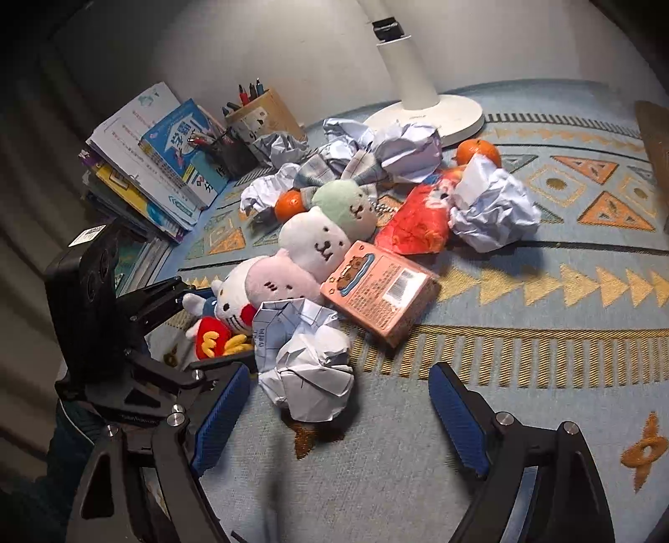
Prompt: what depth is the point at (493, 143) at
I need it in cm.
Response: That's 18.6 centimetres.

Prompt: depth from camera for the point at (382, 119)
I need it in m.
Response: The depth is 0.272 metres.

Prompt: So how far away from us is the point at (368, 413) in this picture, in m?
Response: Depth: 0.125 metres.

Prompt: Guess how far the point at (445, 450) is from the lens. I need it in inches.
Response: 3.8 inches from the camera.

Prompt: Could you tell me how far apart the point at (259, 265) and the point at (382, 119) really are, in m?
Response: About 0.262 metres apart.

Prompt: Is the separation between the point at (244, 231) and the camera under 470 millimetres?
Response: yes

